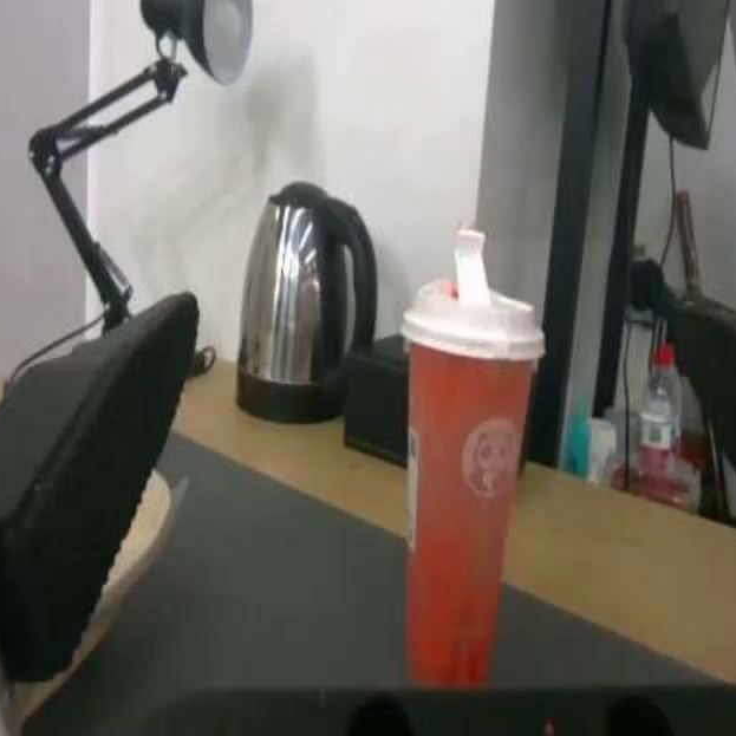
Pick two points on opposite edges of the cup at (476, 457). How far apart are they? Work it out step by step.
Real span ≈ 6.8 cm
Edge pixels: (408, 457), (520, 457)
Span in the image = 520 - 408 = 112 px
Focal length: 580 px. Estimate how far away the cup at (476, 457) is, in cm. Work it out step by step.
Depth = focal length * real span / span in the image = 580 * 6.8 / 112 = 35.2 cm
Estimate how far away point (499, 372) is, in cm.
32.4
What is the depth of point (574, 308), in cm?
81.7
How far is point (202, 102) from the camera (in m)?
1.003
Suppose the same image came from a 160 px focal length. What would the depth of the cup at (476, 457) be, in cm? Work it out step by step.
Depth = focal length * real span / span in the image = 160 * 6.8 / 112 = 9.7 cm
